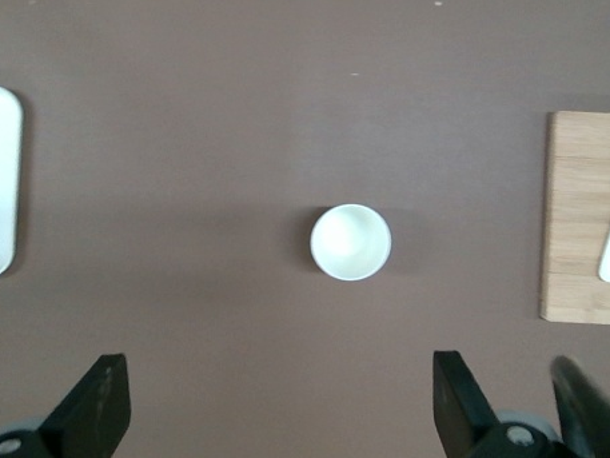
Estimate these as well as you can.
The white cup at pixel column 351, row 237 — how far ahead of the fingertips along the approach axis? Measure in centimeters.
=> 41.7 centimeters
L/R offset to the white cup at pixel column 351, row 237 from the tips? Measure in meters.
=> 0.058 meters to the right
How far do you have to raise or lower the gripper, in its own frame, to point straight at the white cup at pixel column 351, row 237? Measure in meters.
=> 0.063 meters down
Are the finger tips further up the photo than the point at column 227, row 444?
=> yes
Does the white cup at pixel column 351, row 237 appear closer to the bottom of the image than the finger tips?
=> no
